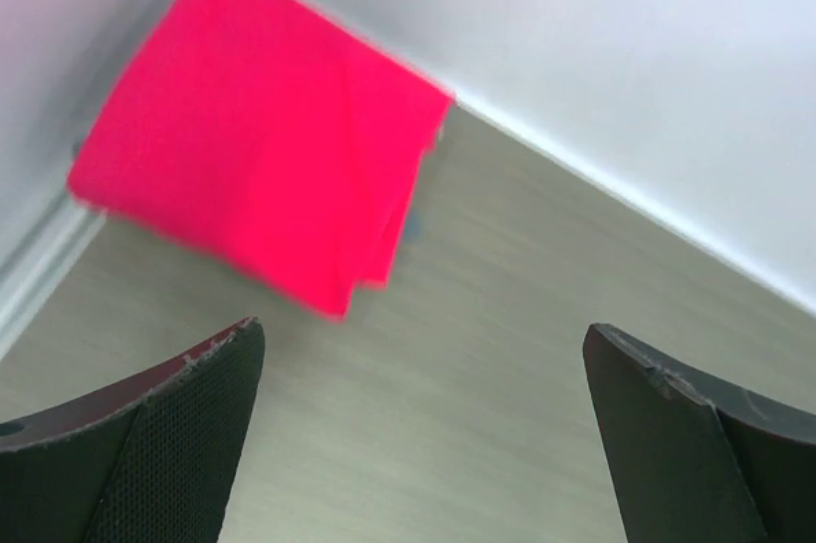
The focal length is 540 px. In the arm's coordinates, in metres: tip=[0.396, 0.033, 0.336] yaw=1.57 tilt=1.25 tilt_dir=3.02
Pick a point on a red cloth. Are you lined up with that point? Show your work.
Red cloth: at (257, 133)
Spot straight below the gripper: (295, 419)
Offset right in the picture: about -0.056 m
Offset up in the picture: about 0.200 m
Picture right, in the arm's axes = (cos(yaw), sin(yaw)) = (cos(1.57), sin(1.57)) = (0.001, 1.000)
Picture up, in the arm's axes = (-sin(yaw), cos(yaw)) = (-1.000, 0.001)
Move = offset right * picture right + offset up * picture up = -0.056 * (0.001, 1.000) + 0.200 * (-1.000, 0.001) = (-0.200, -0.056) m
Goal = tip + move = (0.396, 0.033) + (-0.200, -0.056) = (0.196, -0.023) m
Length of the move = sqrt((-0.200)^2 + (-0.056)^2) = 0.208 m
Lined up (within 0.02 m)? 0.208 >= 0.02, so no
